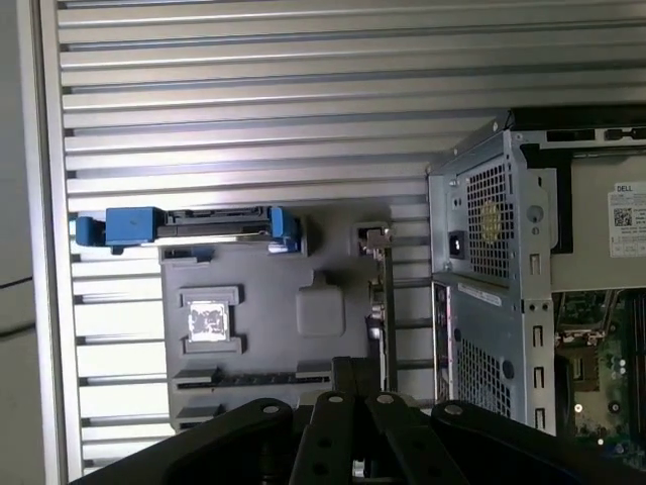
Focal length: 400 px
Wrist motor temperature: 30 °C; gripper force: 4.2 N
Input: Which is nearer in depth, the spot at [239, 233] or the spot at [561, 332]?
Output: spot at [239, 233]
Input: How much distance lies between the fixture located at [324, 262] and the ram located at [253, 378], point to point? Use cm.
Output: 12.5
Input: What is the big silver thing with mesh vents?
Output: A desktop computer case
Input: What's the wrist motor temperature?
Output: 30 °C
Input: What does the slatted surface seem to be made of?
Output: Metal, likely aluminium
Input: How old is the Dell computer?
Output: I can't tell its age from the photo.
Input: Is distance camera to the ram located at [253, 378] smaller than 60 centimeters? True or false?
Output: True
